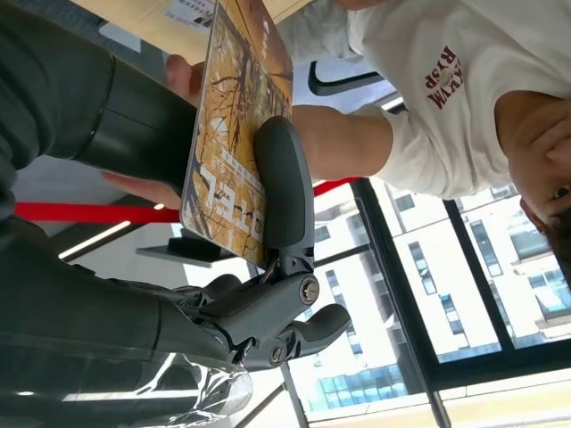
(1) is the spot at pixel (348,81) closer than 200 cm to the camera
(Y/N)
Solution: Y
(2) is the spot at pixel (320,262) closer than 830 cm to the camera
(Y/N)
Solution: Y
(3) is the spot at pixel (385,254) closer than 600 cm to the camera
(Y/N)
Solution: Y
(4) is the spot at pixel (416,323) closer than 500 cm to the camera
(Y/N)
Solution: Y
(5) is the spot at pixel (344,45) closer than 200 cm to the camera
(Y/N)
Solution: Y
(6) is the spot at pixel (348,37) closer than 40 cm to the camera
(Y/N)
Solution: N
